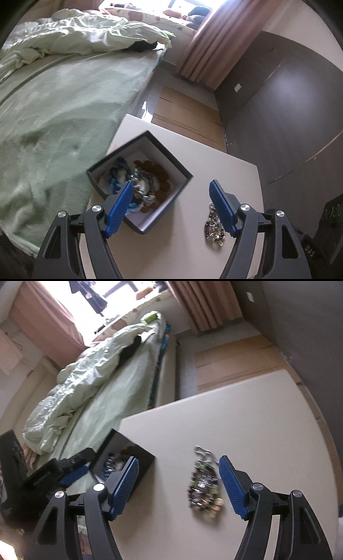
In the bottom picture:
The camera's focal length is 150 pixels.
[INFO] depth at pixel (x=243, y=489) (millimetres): 71
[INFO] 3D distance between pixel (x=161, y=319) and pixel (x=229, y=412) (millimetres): 1262
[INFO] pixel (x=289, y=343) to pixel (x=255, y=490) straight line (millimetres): 971
